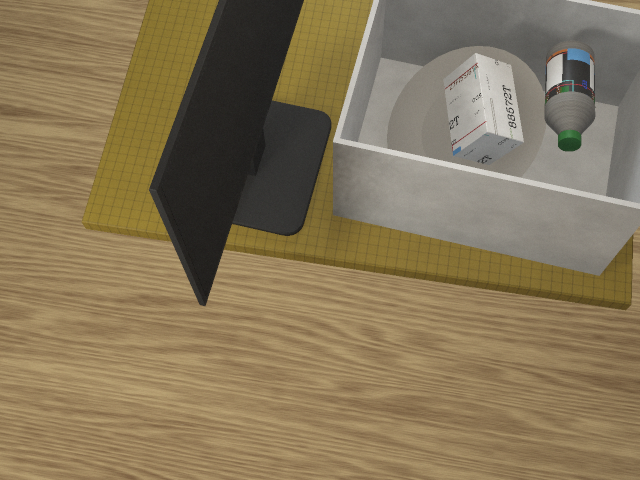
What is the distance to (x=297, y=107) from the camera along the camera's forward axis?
1349 mm

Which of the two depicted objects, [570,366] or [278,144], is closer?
[278,144]

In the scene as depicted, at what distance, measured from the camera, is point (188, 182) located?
2.980ft

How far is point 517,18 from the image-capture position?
1224 mm

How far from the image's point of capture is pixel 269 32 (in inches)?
44.40

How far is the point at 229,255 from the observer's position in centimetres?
201.0

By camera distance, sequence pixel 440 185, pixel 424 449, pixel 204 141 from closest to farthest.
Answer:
pixel 204 141, pixel 440 185, pixel 424 449

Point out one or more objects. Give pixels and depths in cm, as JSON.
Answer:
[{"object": "monitor", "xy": [230, 139], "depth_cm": 104.9}]

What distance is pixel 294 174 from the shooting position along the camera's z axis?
4.272 ft

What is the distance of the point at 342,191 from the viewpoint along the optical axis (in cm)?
120.4

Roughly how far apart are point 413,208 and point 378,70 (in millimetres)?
299

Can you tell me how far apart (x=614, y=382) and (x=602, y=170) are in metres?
0.743

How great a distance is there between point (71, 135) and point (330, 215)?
3.596 ft

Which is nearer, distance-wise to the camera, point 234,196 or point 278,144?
point 234,196

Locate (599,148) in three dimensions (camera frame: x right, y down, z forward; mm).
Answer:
(433, -142, 1321)

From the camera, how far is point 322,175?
131.2 centimetres

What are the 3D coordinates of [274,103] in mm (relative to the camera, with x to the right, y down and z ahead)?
(-72, -216, 1352)

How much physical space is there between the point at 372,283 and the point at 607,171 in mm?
772
